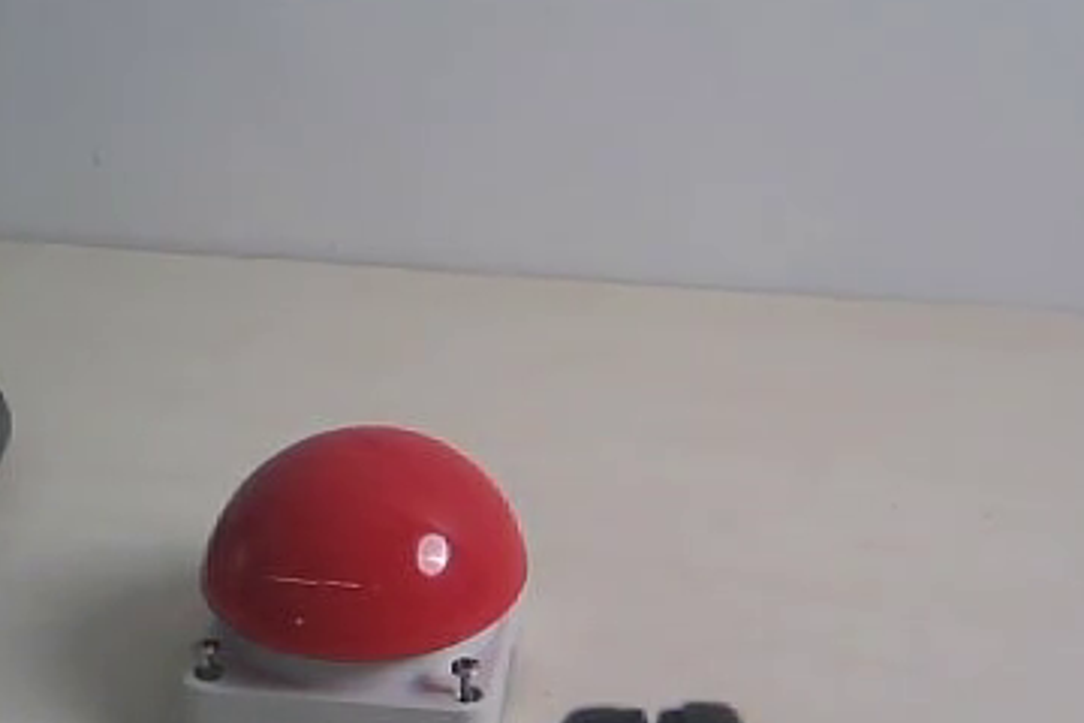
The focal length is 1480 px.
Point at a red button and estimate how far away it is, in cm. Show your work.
Position in the image: (371, 549)
Endpoints: (209, 543), (522, 543)
Apparent size = 522 - 209 = 313 px
Real size ≈ 8.5 cm
Distance = focal length * real size / apparent size = 1480 * 8.5 / 313 = 40.2 cm
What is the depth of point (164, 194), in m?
0.737
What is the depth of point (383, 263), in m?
0.738
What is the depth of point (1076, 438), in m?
0.594
